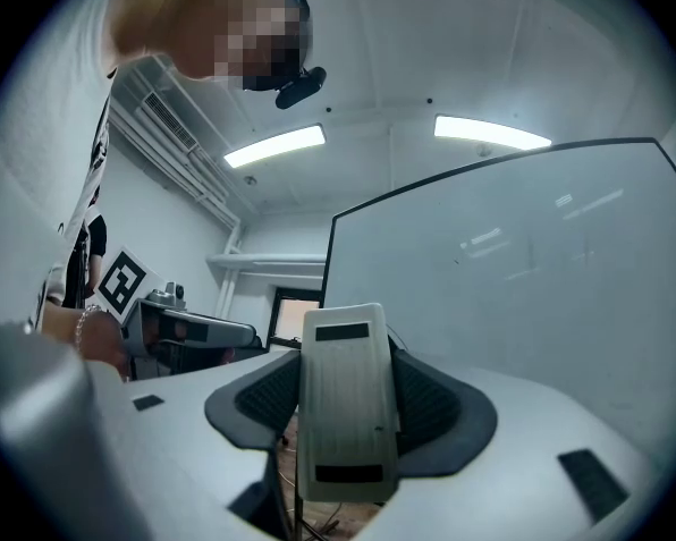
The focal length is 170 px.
3D distance between the eraser near column 344, row 400 and the spot at pixel column 442, row 132 (centimeters): 185.1
the eraser near column 344, row 400 range from camera (centimeters): 7.7
farther from viewpoint the spot at pixel column 425, row 179 vs the spot at pixel column 300, row 353: spot at pixel column 425, row 179
far object the spot at pixel column 267, row 236 vs the spot at pixel column 399, row 162: spot at pixel column 267, row 236
depth of the spot at pixel column 221, row 306 (centimeters): 254.0
